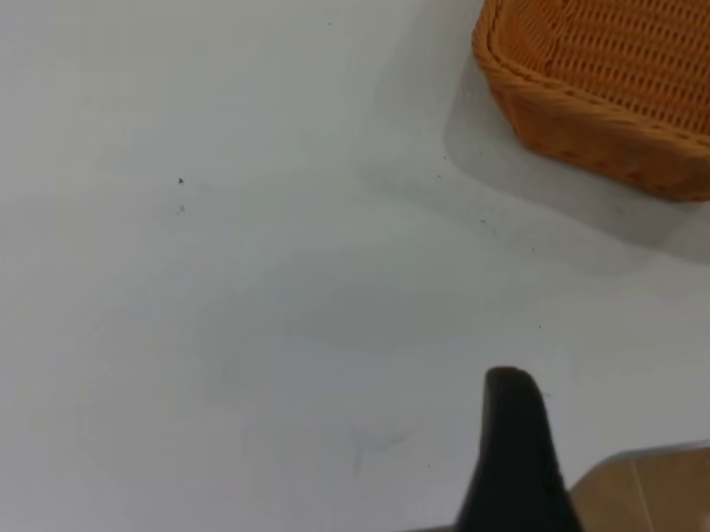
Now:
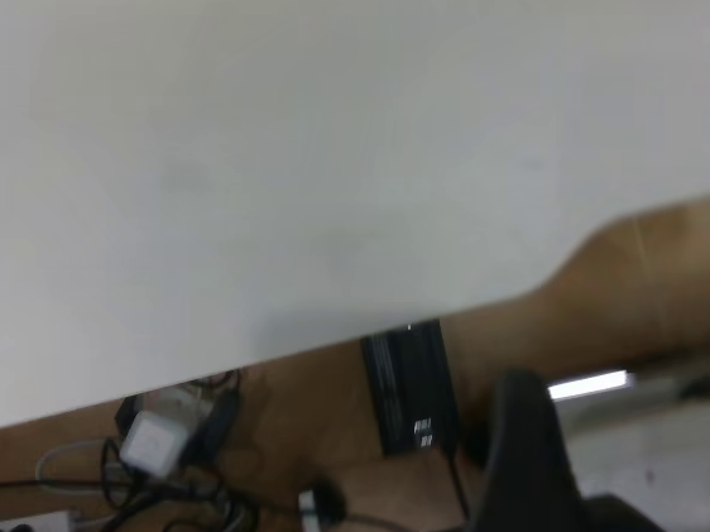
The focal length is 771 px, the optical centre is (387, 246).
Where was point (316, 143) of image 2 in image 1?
[348, 355]
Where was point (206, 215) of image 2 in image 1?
[243, 408]
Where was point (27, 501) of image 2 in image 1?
out of view
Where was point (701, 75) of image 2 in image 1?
[685, 333]
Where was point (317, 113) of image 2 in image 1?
[353, 330]
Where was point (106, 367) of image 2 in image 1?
out of view
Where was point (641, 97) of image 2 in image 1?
[633, 346]
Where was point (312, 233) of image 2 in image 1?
[335, 433]
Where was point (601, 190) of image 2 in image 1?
[600, 422]
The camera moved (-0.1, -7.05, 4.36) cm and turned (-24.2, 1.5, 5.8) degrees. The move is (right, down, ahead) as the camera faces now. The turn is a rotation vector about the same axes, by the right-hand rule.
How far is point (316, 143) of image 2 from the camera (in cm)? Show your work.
Same point in image 1: (348, 355)
Lens distortion: small
Corrected for the turn = (348, 355) rotated by (24.2, -1.5, -5.8) degrees = (321, 28)
Disparity in y = 28 - 143 = -115 px
Pixels from centre = 28 - 246 = -218 px
Depth = (focal length · move down - pixels from centre · move ahead) / disparity = (771 · (-7.05) - (-218) · 4.36) / (-115) = (-5435.55 - (-950.48)) / (-115) = -4485.07 / (-115) = 39.0 cm
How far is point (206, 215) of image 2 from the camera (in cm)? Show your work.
Same point in image 1: (243, 408)
Lens distortion: small
Corrected for the turn = (243, 408) rotated by (24.2, -1.5, -5.8) degrees = (223, 93)
Disparity in y = 93 - 215 = -122 px
Pixels from centre = 93 - 246 = -153 px
Depth = (focal length · move down - pixels from centre · move ahead) / disparity = (771 · (-7.05) - (-153) · 4.36) / (-122) = (-5435.55 - (-667.08)) / (-122) = -4768.47 / (-122) = 39.1 cm
